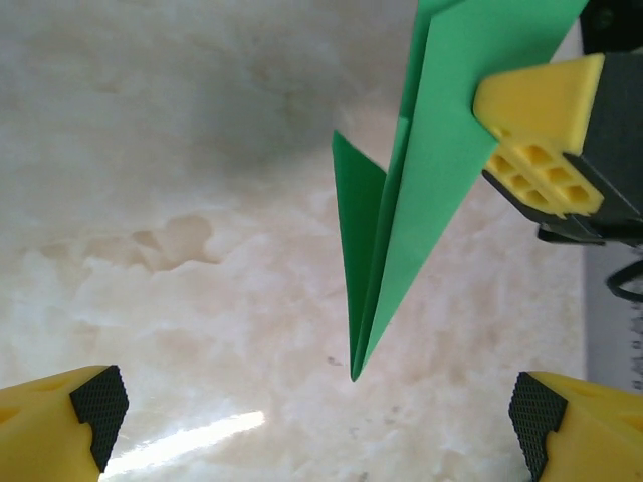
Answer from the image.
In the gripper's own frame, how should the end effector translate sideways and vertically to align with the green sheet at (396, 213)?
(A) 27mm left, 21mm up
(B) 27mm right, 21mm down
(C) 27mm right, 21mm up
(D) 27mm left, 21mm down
C
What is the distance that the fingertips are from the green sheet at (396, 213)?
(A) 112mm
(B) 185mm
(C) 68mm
C
